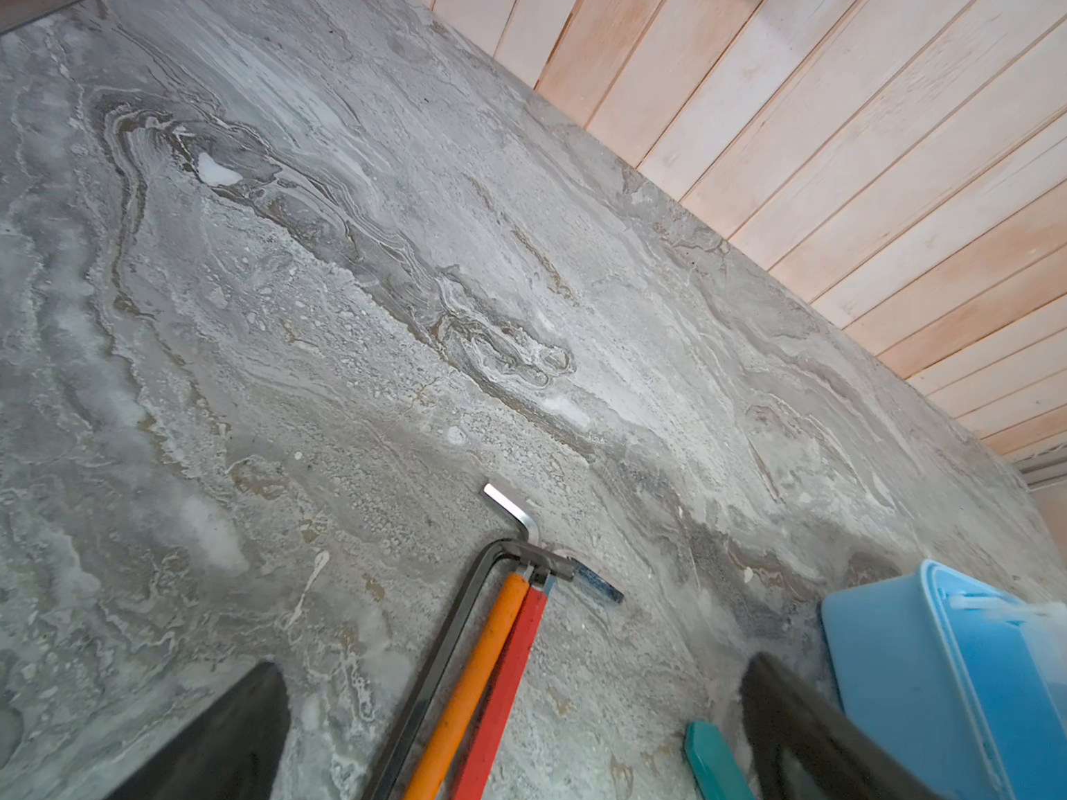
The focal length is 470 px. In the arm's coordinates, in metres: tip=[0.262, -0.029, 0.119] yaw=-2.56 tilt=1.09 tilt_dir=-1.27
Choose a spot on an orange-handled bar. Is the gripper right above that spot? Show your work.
Orange-handled bar: pixel (436, 760)
Where the gripper would land: (373, 707)
Gap right in the picture ≈ 0.023 m
Gap up in the picture ≈ -0.016 m
Picture right, in the arm's axes = (cos(yaw), sin(yaw)) = (cos(-2.56), sin(-2.56)) = (-0.836, -0.549)
Picture up, in the arm's axes = (-sin(yaw), cos(yaw)) = (0.549, -0.836)
Move = gap right × picture right + gap up × picture up = 0.023 × (-0.836, -0.549) + (-0.016) × (0.549, -0.836) = (-0.028, 0.001) m
Goal = tip + move = (0.262, -0.029) + (-0.028, 0.001) = (0.234, -0.028) m
Length of the move = √((-0.028)² + 0.001²) = 0.028 m
Lined up (within 0.02 m)? 0.028 ≥ 0.02, so no
